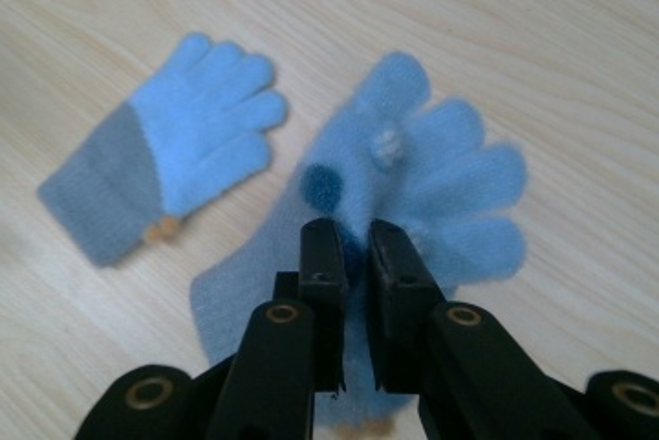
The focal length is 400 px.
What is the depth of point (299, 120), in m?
0.216
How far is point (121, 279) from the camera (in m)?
0.204
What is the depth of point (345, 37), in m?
0.224
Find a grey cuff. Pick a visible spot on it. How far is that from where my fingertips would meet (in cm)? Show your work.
Where the fingertips would meet: at (339, 250), depth ≈ 11.2 cm
Grey cuff: at (99, 195), depth ≈ 19.6 cm
Ahead = object depth - fingertip depth = 19.6 - 11.2 = 8.4 cm
Right of the fingertips ≈ -11.2 cm
Down from the fingertips ≈ -2.1 cm
Straight-line distance = sqrt(ahead^2 + right^2 + down^2) = sqrt(8.4^2 + (-11.2)^2 + (-2.1)^2) = 14.2 cm
